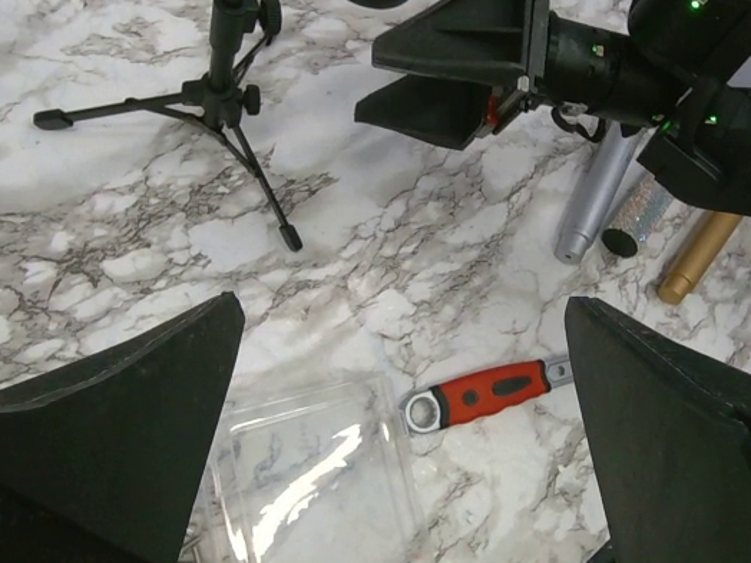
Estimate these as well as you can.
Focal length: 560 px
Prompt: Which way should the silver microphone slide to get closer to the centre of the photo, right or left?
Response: left

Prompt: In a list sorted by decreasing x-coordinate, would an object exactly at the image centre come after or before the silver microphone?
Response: after

